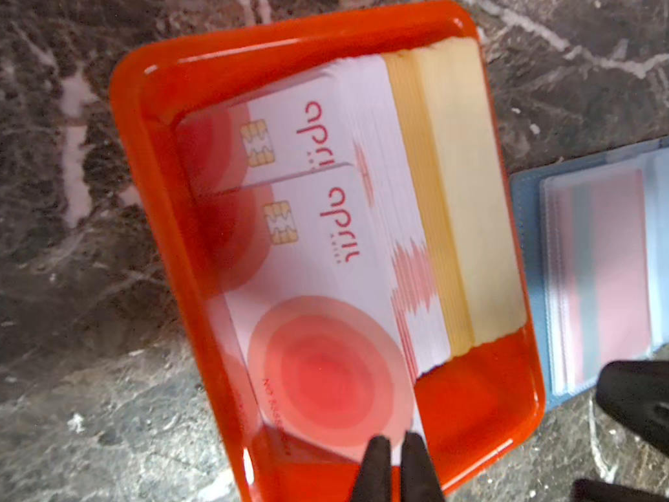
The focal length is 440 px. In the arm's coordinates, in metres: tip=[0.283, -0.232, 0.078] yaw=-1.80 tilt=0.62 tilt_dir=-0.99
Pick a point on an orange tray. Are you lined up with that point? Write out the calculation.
Orange tray: pixel (479, 396)
Where the gripper would land if lowered straight down: (327, 387)
Offset right in the picture: about 0.057 m
Offset up in the picture: about -0.014 m
Picture right, in the arm's axes = (cos(yaw), sin(yaw)) = (cos(-1.80), sin(-1.80)) = (-0.227, -0.974)
Picture up, in the arm's axes = (-sin(yaw), cos(yaw)) = (0.974, -0.227)
Move = offset right * picture right + offset up * picture up = 0.057 * (-0.227, -0.974) + (-0.014) * (0.974, -0.227) = (-0.027, -0.052) m
Goal = tip + move = (0.283, -0.232) + (-0.027, -0.052) = (0.256, -0.284) m
Distance to move = sqrt((-0.027)^2 + (-0.052)^2) = 0.059 m
Lined up (within 0.02 m)? 0.059 >= 0.02, so no
